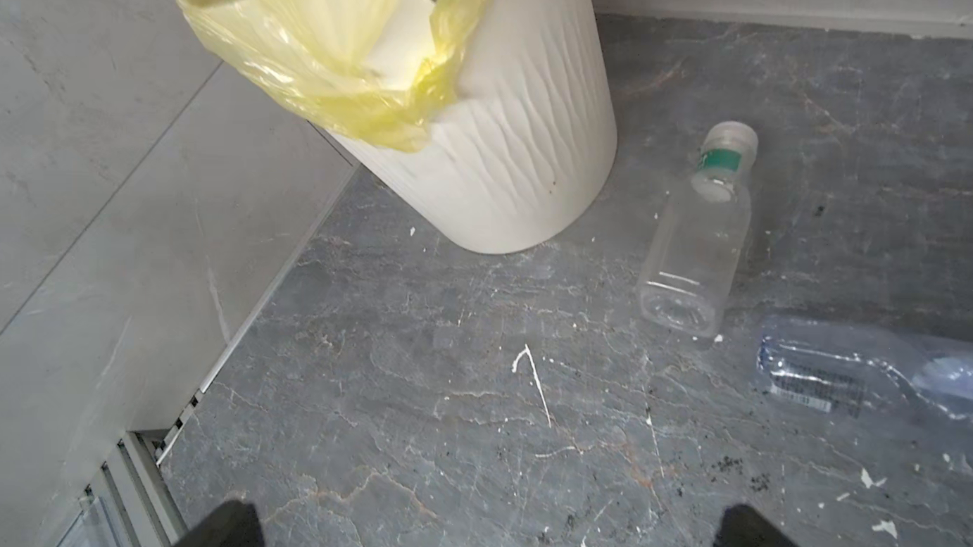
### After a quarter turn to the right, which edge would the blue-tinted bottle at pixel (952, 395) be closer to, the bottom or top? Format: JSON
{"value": "bottom"}

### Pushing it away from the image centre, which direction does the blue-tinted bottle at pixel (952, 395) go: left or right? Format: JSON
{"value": "right"}

